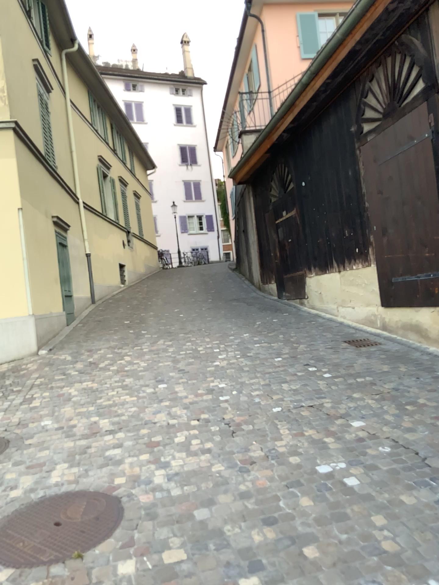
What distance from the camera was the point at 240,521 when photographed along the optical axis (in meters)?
2.62

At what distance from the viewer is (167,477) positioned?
10.4 ft

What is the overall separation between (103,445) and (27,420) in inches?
47.9

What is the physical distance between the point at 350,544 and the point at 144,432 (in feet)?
6.87

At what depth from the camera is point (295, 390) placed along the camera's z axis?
478 centimetres

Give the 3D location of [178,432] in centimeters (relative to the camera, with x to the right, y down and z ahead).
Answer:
(-34, 115, 396)

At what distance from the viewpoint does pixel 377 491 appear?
2809 mm

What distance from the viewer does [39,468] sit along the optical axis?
3.50 m

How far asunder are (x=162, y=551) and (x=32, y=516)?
3.02ft

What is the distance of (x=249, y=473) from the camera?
315cm

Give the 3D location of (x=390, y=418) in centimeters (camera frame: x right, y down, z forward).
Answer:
(134, 100, 383)

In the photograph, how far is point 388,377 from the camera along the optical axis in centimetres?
492

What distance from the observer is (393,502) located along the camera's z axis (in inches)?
106

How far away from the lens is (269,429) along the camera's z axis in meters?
3.84

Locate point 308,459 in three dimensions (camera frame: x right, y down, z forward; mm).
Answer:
(594, 1134, 3266)
